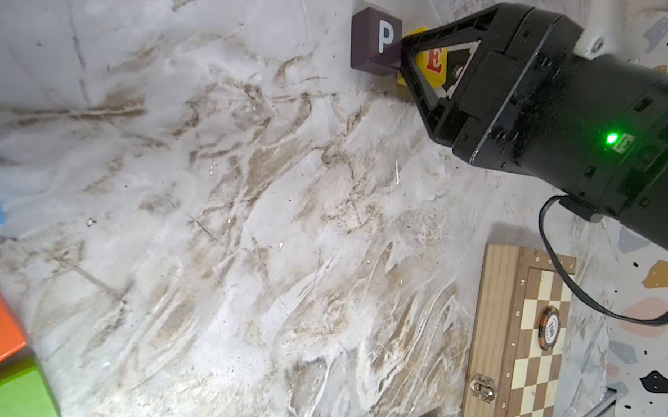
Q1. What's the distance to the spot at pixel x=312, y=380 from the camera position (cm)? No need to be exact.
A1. 24 cm

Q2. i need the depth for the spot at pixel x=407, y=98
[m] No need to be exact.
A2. 0.29 m

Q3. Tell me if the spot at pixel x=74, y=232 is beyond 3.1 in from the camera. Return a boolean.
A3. true

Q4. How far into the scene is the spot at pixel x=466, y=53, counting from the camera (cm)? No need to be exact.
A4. 29 cm

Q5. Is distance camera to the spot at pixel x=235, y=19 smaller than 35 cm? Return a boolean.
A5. true

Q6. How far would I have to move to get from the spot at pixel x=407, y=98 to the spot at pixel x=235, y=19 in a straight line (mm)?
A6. 140 mm

